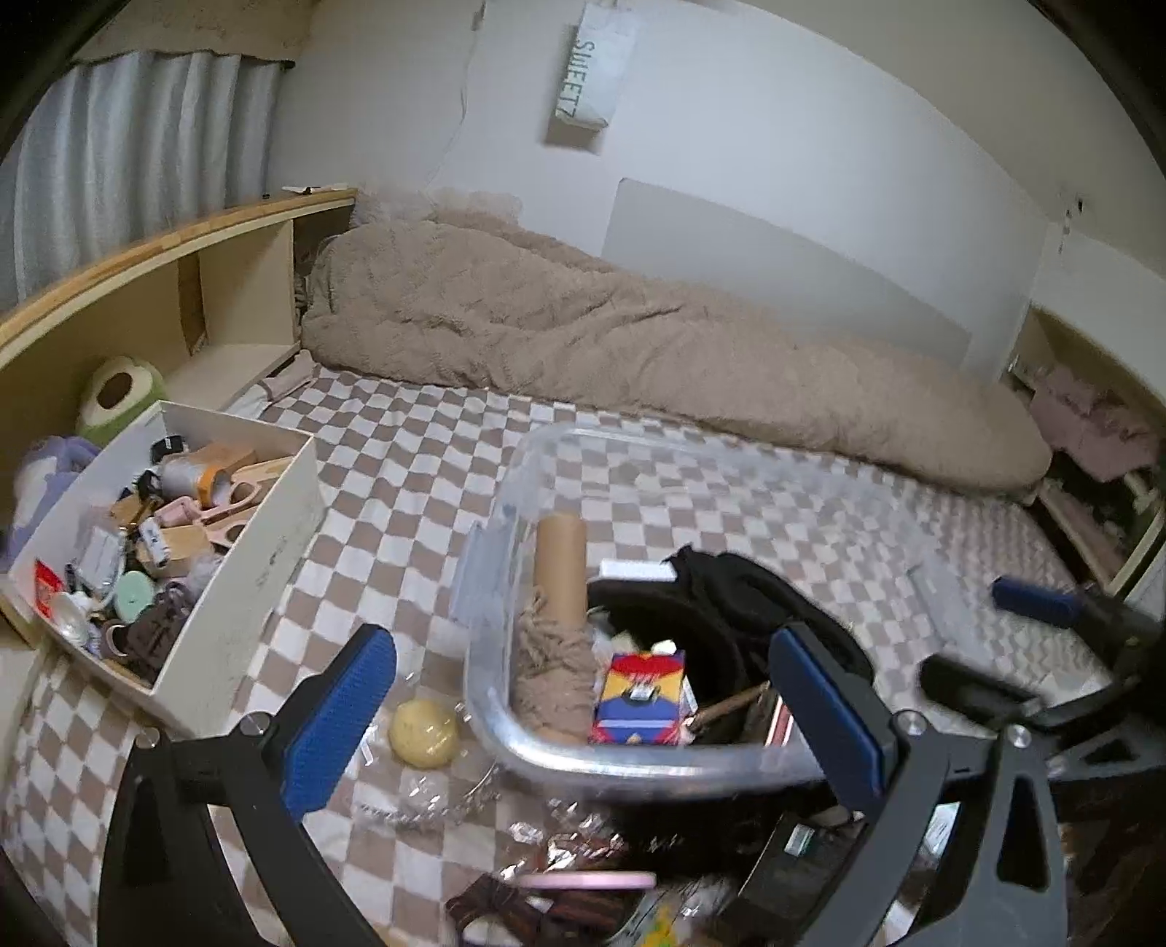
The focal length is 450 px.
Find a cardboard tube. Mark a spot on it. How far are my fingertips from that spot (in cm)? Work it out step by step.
Where the fingertips would meet: pixel (578, 616), depth ≈ 13.1 cm
Cardboard tube: pixel (560, 540), depth ≈ 35.4 cm
Forward = object depth − fingertip depth = 35.4 − 13.1 = 22.3 cm
Right of the fingertips ≈ -1.4 cm
Down from the fingertips ≈ -0.2 cm
Distance = √(forward² + right² + down²) = √(22.3² + (-1.4)² + (-0.2)²) = 22.3 cm
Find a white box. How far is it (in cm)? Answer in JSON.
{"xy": [273, 534], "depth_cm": 34.6}
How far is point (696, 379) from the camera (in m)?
0.787
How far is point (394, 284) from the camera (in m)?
0.664
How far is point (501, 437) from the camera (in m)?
0.672
